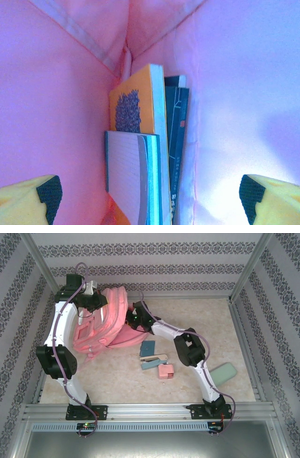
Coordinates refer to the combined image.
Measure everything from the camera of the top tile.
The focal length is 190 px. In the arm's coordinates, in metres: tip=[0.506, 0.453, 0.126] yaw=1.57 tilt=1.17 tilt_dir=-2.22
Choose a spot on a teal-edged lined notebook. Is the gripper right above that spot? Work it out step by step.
Teal-edged lined notebook: pixel (131, 173)
Spot straight below the gripper: (248, 170)
Error right in the picture: about -0.103 m
Error up in the picture: about -0.014 m
Picture right, in the arm's axes = (cos(yaw), sin(yaw)) = (cos(1.57), sin(1.57)) = (0.001, 1.000)
Picture up, in the arm's axes = (-sin(yaw), cos(yaw)) = (-1.000, 0.001)
Move = error right * picture right + error up * picture up = -0.103 * (0.001, 1.000) + (-0.014) * (-1.000, 0.001) = (0.014, -0.103) m
New position = tip + move = (0.506, 0.453) + (0.014, -0.103) = (0.520, 0.350) m
Distance to move = sqrt(0.014^2 + (-0.103)^2) = 0.104 m
Lined up (within 0.02 m)? 0.104 >= 0.02, so no
